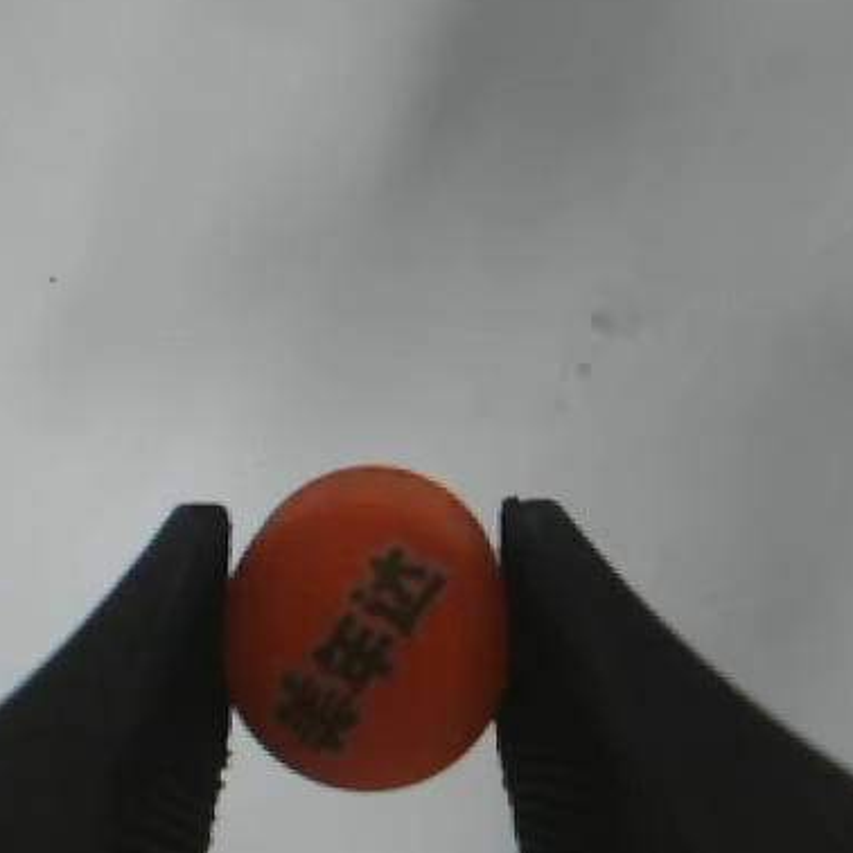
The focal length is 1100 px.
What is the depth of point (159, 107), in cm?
17.6
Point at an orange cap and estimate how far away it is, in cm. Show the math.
Pixel: (366, 619)
Opposite edges: (366, 465), (366, 790)
Apparent span = 790 - 465 = 325 px
Actual span ≈ 3.0 cm
Distance from the camera = focal length · actual span / apparent span = 1100 · 3.0 / 325 = 10.2 cm
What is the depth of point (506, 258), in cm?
18.0
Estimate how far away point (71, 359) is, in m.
0.183
